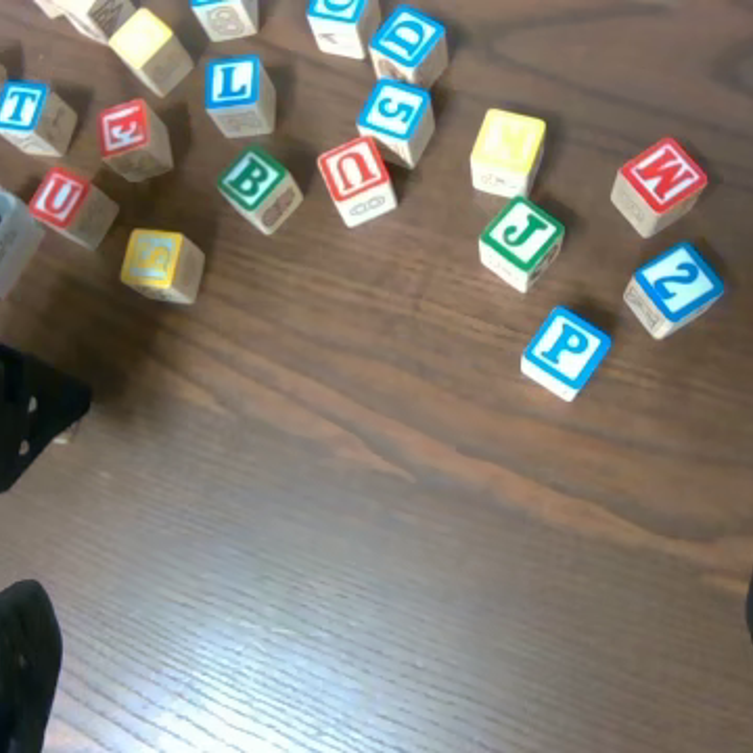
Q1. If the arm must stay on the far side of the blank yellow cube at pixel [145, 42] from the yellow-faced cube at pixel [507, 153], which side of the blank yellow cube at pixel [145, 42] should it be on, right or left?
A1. left

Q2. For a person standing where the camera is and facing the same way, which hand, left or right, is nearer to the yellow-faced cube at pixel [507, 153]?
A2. right

